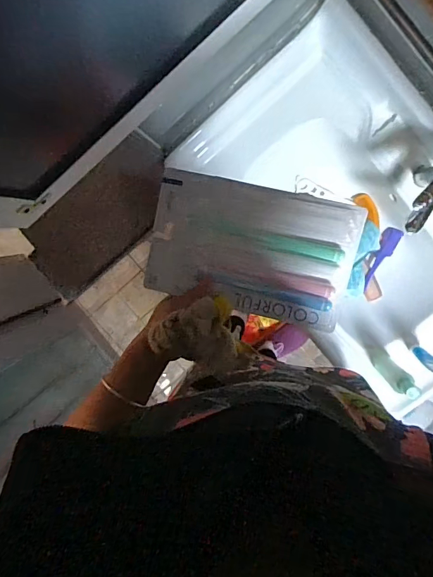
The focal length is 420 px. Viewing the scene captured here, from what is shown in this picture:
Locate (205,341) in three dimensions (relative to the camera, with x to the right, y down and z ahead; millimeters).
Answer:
(-12, 58, 457)

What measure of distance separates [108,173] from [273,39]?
36.12 inches

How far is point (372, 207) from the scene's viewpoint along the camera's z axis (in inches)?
39.91

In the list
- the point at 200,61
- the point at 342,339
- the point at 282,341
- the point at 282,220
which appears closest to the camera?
the point at 282,220

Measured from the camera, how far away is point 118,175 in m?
1.60

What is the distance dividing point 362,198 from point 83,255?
1084 millimetres

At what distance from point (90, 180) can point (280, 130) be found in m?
0.87

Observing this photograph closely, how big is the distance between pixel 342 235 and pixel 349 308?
60.0 cm

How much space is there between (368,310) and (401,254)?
0.498 feet

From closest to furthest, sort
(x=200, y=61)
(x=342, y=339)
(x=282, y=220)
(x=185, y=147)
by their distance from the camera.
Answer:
(x=282, y=220) < (x=200, y=61) < (x=185, y=147) < (x=342, y=339)

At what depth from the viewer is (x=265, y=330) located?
126.6 cm

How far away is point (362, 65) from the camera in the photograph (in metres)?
0.84

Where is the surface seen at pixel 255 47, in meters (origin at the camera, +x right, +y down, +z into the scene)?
(0.077, -0.478, 0.828)

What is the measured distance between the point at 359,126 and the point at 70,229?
111.5 cm

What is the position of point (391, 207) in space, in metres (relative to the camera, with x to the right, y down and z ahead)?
(0.419, -0.193, 1.002)

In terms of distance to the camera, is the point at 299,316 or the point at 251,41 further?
the point at 251,41

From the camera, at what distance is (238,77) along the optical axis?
85.8 cm

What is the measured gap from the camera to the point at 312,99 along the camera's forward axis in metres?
0.90

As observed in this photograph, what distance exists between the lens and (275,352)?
3.973 ft

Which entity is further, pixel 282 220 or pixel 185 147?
pixel 185 147

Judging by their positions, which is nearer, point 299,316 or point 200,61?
point 299,316

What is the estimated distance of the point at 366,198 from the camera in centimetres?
101.4

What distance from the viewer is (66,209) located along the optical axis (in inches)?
60.85
